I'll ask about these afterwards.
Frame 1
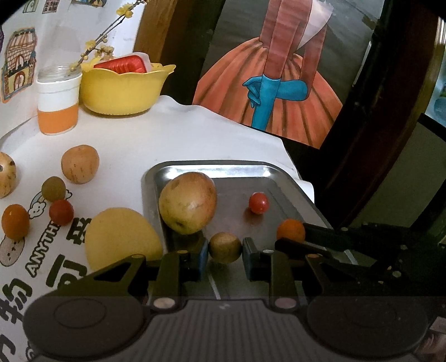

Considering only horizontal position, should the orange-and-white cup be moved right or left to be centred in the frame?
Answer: Right
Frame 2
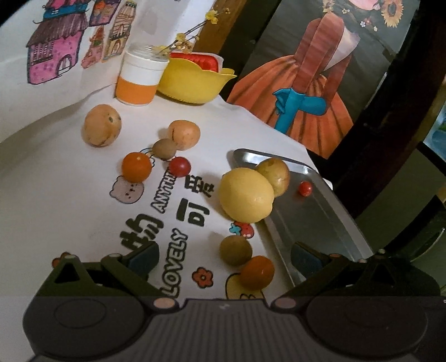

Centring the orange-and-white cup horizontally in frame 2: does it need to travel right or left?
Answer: Right
